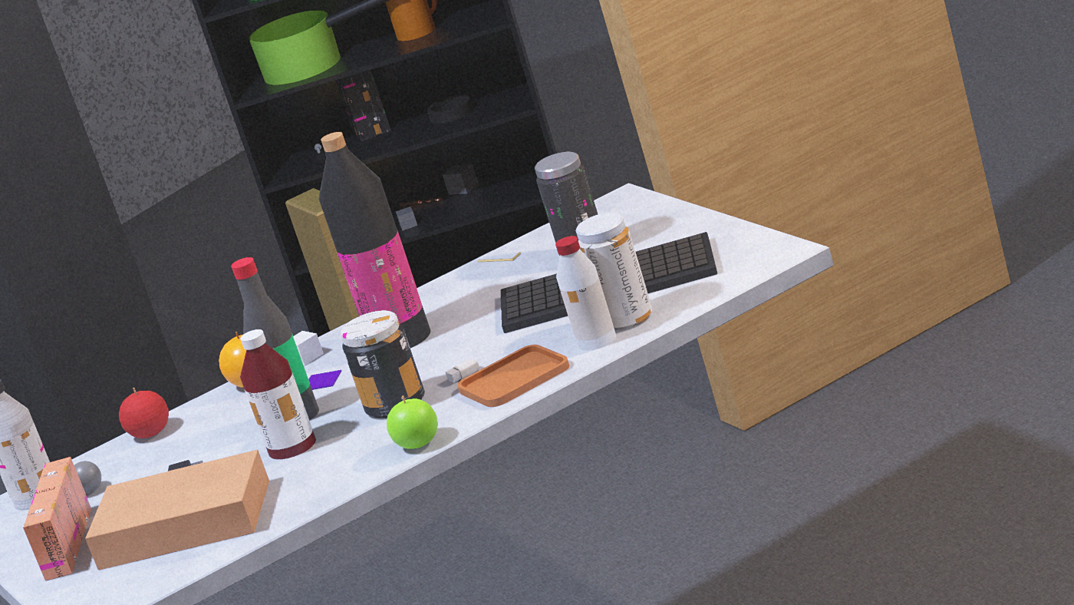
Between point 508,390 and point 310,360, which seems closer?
point 508,390

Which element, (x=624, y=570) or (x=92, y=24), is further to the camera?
(x=92, y=24)

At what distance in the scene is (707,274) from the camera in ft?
11.319

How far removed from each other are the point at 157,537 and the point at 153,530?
11mm

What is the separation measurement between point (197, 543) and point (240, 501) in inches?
3.23

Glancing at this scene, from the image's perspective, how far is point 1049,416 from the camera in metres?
4.277

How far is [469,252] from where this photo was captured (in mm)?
5619

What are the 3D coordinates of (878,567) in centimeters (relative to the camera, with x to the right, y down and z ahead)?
(53.4, 41.4, 399.2)

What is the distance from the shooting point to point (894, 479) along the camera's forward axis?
13.890ft

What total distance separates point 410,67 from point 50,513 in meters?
2.432

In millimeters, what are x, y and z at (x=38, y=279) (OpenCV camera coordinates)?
(-940, -44, 4826)

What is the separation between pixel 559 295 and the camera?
3507 millimetres

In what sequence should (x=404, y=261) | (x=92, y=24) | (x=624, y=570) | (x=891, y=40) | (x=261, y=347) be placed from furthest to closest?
(x=92, y=24) → (x=891, y=40) → (x=624, y=570) → (x=404, y=261) → (x=261, y=347)

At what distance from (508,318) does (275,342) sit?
1.085 ft

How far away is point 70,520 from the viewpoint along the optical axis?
3232mm

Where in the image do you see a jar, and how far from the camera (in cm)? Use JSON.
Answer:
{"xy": [380, 362], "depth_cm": 329.7}

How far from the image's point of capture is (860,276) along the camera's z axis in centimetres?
460.0

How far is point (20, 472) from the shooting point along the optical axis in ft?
11.073
